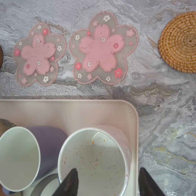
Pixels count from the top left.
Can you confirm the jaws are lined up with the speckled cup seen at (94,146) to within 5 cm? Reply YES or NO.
NO
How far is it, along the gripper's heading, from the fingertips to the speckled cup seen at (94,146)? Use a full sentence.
The speckled cup seen at (94,146) lies ahead of the gripper tips, along the gripper axis, by 11.6 cm.
